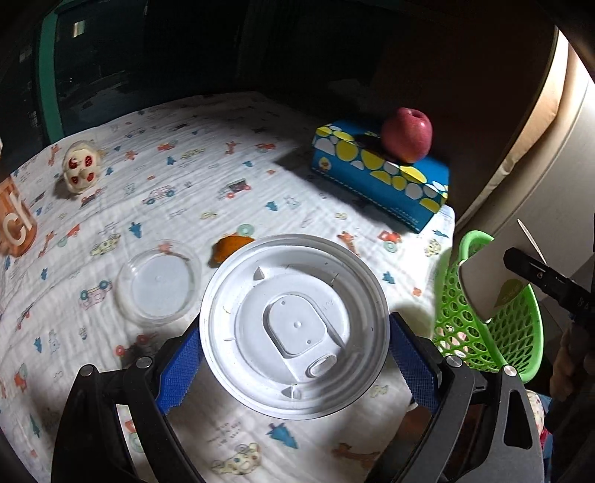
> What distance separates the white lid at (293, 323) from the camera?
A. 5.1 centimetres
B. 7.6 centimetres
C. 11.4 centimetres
C
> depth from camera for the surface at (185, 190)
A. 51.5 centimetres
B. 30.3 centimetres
B
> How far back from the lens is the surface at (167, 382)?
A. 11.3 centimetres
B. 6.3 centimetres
B
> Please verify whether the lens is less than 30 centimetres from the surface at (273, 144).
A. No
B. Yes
A
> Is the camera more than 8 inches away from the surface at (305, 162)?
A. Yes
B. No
A
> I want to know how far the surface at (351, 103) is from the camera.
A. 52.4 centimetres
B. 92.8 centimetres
A
